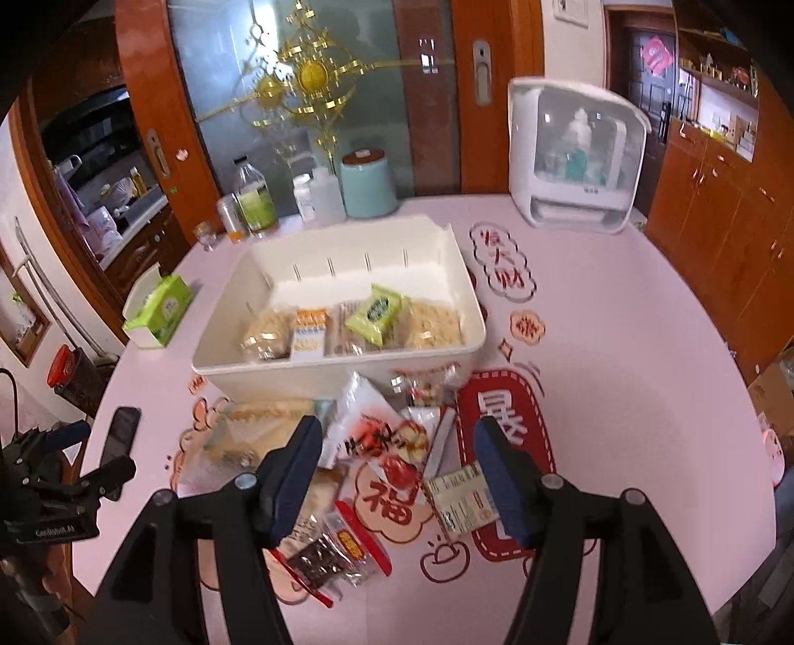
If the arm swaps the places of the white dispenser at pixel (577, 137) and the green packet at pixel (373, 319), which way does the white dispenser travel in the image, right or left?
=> Left
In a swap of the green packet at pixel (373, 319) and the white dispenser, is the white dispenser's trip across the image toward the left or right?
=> Left
